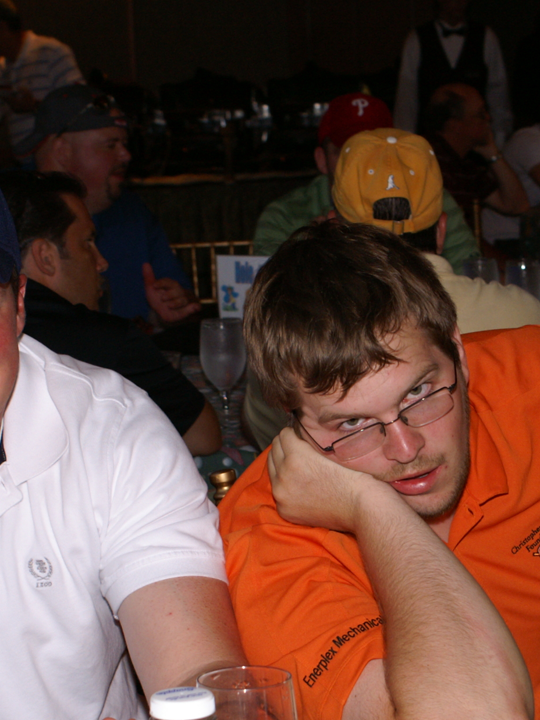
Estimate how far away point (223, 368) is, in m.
3.392
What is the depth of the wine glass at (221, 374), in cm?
343.0
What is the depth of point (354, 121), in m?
4.605
